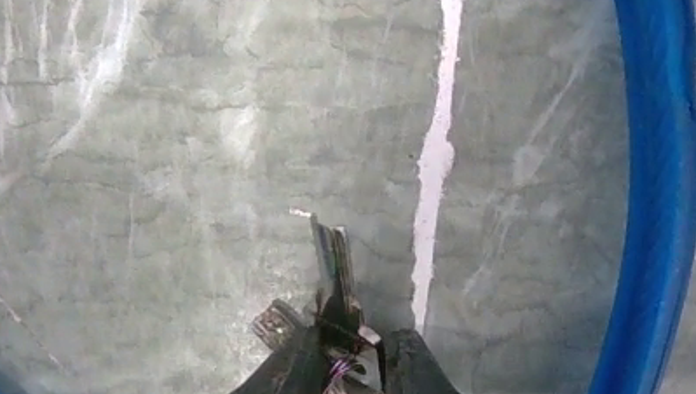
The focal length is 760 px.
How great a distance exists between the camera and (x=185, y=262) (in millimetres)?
153

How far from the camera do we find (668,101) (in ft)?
0.40

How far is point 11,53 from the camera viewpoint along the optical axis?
0.480ft

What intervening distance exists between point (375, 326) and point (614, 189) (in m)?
0.05

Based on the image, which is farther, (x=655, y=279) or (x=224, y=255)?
(x=224, y=255)

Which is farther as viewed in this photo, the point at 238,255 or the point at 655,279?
the point at 238,255

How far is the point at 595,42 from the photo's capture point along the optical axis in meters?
0.13

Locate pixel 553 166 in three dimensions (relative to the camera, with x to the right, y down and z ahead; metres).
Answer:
(0.038, -0.006, 0.139)

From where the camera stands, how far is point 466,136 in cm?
14.0

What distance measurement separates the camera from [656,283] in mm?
132

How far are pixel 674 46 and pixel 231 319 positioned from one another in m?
0.10

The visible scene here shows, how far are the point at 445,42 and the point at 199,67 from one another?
45 millimetres

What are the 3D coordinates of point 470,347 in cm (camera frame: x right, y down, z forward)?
(2.5, 3.1, 15.1)

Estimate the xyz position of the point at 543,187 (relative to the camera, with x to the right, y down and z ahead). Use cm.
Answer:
(3.7, -0.2, 14.0)

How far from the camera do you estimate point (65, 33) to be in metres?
0.14

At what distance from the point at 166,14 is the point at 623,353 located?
104mm

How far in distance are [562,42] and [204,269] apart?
0.266 feet

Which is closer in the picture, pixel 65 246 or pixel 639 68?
pixel 639 68

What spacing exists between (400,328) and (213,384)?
0.04m

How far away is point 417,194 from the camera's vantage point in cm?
14.4

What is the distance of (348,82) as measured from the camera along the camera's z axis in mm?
140
